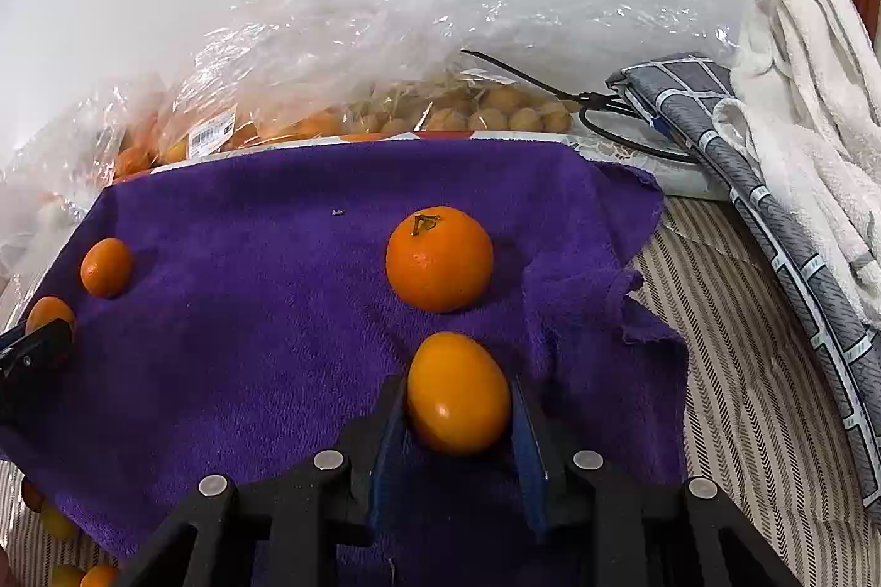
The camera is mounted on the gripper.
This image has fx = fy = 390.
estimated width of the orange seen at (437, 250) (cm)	4.0
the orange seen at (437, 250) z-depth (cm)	13.7
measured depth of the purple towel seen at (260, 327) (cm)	15.5
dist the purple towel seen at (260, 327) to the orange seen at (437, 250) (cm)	8.8
